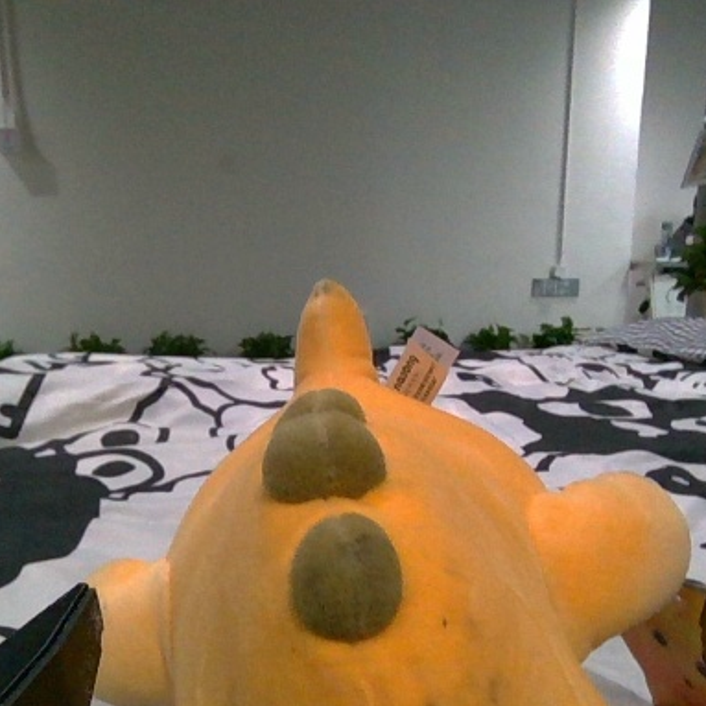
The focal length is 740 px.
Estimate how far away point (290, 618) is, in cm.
11.1
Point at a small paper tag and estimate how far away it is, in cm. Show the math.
Location: (419, 375)
Edges: (401, 354), (444, 377)
Apparent span = √((444 - 401)² + (377 - 354)²) = 49 px
Real span ≈ 2.1 cm
Distance from the camera = focal length · real span / apparent span = 740 · 2.1 / 49 = 31.7 cm
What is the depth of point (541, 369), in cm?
110.7
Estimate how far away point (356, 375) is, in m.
0.266
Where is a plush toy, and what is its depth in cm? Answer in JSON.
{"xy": [375, 607], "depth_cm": 10.6}
